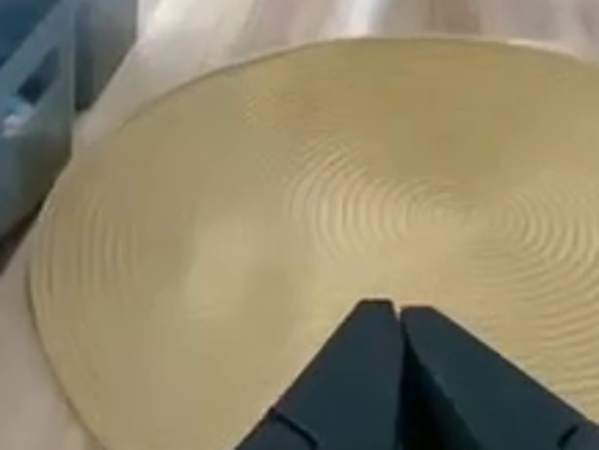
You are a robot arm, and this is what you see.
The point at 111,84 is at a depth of 0.47 m.
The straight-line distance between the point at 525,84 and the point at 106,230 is 0.24 m.
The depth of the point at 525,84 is 0.48 m.
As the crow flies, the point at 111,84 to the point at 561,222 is 0.24 m.
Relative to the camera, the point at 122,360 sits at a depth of 0.32 m.
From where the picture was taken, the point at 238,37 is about 0.52 m away.
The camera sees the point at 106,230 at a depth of 0.37 m.
